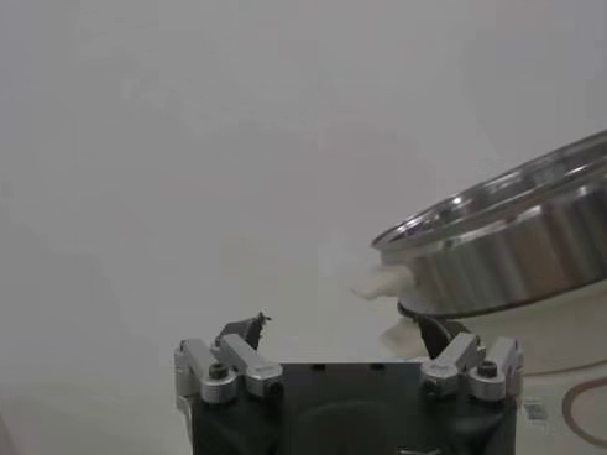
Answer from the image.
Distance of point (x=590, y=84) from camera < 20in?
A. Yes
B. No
B
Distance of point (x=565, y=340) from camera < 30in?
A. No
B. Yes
B
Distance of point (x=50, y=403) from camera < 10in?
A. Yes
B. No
B
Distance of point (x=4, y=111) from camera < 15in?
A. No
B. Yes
A
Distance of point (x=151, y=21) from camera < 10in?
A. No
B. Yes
A
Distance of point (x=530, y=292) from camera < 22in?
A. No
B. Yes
B
